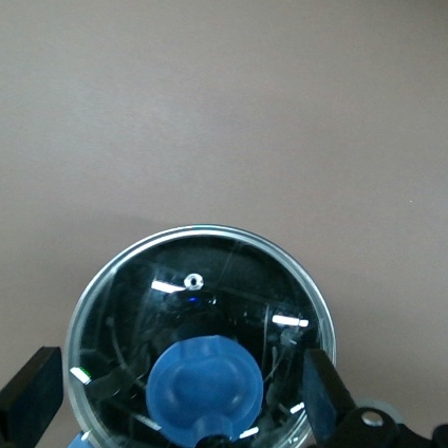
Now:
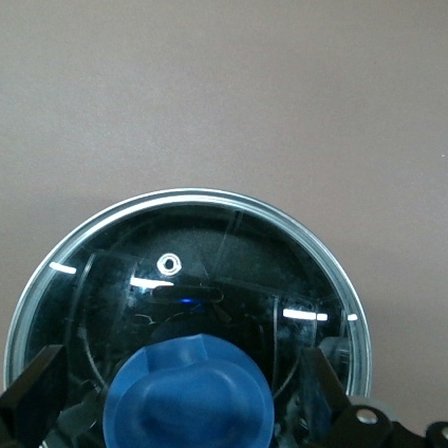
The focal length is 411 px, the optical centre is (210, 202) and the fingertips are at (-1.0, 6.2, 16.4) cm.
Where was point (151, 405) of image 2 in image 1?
[179, 381]
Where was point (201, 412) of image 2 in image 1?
[212, 389]
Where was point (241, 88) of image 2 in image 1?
[252, 134]
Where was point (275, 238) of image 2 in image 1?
[271, 265]
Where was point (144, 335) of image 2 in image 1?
[170, 330]
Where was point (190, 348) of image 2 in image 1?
[209, 344]
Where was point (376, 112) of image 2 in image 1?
[360, 162]
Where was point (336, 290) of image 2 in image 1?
[313, 306]
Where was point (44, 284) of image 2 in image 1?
[100, 287]
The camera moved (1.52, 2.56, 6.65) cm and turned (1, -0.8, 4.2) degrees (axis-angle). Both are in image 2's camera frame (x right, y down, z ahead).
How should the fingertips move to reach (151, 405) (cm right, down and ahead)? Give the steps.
Same point in image 1: (179, 381)
Lens distortion: small
Without the rotation = (179, 381) rotated by (-1, 0.8, -4.2) degrees = (198, 391)
Shift in x = 198 - 151 = 47 px
Pixels from centre = 198 - 210 = -12 px
Depth = (focal length · move right - pixels from centre · move ahead) / shift = (411 · 1.52 - (-12) · 6.65) / 47 = (624.72 - (-79.8)) / 47 = 704.52 / 47 = 15.0 cm
Right of the camera = (x - centre x) · depth / focal length = (151 - 210) · 15.0 / 411 = -2.2 cm
Down from the camera = (y - centre y) · depth / focal length = (405 - 202) · 15.0 / 411 = 7.4 cm
Offset = (right, down, depth) - fingertips = (-2.2, 7.4, 15.0) - (-1.0, 6.2, 16.4) = (-1.2, 1.2, -1.4) cm
Between the fingers? maybe
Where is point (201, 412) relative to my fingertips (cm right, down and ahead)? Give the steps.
Same point in image 1: (212, 389)
Lens distortion: small
Without the rotation = (212, 389) rotated by (-1, 0.8, -4.2) degrees = (232, 397)
Shift in x = 232 - 201 = 31 px
Pixels from centre = 232 - 210 = 22 px
Depth = (focal length · move right - pixels from centre · move ahead) / shift = (411 · 1.52 - 22 · 6.65) / 31 = (624.72 - 146.3) / 31 = 478.42 / 31 = 15.4 cm
Right of the camera = (x - centre x) · depth / focal length = (201 - 210) · 15.4 / 411 = -0.3 cm
Down from the camera = (y - centre y) · depth / focal length = (412 - 202) · 15.4 / 411 = 7.9 cm
Offset = (right, down, depth) - fingertips = (-0.3, 7.9, 15.4) - (-1.0, 6.2, 16.4) = (0.7, 1.7, -1.0) cm
Between the fingers? maybe
